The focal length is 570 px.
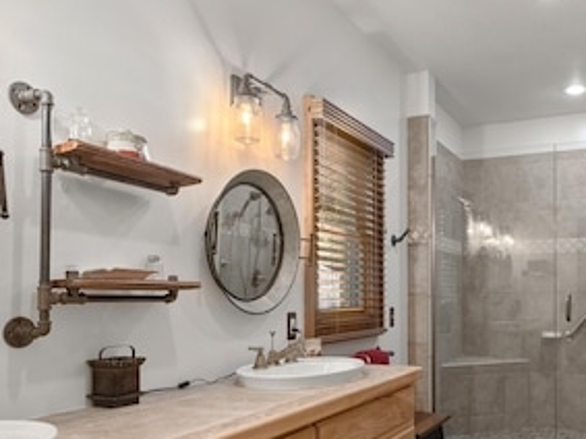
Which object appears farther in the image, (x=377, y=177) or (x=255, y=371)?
(x=377, y=177)

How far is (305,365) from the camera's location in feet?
7.22

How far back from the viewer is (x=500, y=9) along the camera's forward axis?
2810 mm

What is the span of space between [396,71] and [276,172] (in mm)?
1449

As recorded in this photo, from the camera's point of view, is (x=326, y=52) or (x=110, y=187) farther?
(x=326, y=52)

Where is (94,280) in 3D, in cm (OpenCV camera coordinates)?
(-48, 16, 157)

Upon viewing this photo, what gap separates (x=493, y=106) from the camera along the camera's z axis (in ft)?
13.5

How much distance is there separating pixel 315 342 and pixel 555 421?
7.93 ft

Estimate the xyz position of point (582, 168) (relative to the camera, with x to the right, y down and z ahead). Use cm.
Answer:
(217, -40, 400)

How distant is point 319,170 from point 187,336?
104 centimetres

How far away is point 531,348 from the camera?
156 inches

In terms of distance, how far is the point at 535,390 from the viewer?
3866 mm

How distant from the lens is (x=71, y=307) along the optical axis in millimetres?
1654

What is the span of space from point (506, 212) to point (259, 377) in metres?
3.05

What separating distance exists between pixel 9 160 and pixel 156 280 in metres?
0.44

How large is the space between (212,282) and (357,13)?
5.45 feet

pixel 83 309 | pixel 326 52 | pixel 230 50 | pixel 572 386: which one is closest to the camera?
pixel 83 309

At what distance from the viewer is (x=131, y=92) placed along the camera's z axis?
1.89 m

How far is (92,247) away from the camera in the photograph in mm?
1723

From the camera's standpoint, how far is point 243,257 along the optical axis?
87.9 inches

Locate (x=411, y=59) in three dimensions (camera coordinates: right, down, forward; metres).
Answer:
(0.73, -0.95, 3.48)

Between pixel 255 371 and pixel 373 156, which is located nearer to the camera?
pixel 255 371

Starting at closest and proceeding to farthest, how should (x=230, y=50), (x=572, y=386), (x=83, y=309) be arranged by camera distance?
(x=83, y=309) < (x=230, y=50) < (x=572, y=386)
